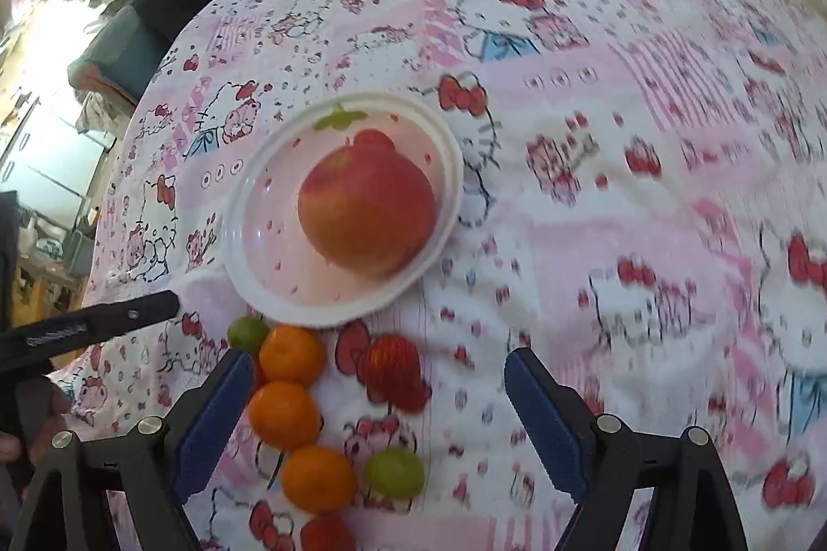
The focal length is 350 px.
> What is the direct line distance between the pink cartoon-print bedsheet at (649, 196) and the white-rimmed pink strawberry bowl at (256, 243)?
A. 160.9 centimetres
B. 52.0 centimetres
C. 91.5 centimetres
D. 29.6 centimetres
D
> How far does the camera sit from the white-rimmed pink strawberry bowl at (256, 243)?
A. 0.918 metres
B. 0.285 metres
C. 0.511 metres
B
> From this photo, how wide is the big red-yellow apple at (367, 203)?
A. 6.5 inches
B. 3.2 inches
B
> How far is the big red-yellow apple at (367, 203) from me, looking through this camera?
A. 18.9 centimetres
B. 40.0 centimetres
A
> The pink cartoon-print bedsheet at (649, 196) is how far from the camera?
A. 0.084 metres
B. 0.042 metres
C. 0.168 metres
C
